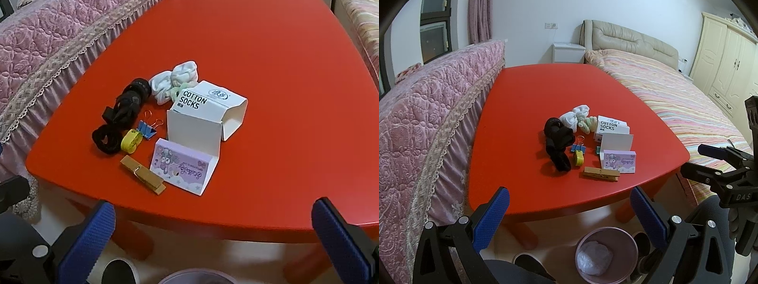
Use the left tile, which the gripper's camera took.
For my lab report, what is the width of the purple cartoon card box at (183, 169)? 4.2 cm.
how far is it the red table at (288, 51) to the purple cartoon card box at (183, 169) 28.4 cm.
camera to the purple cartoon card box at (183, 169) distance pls 23.2 cm.
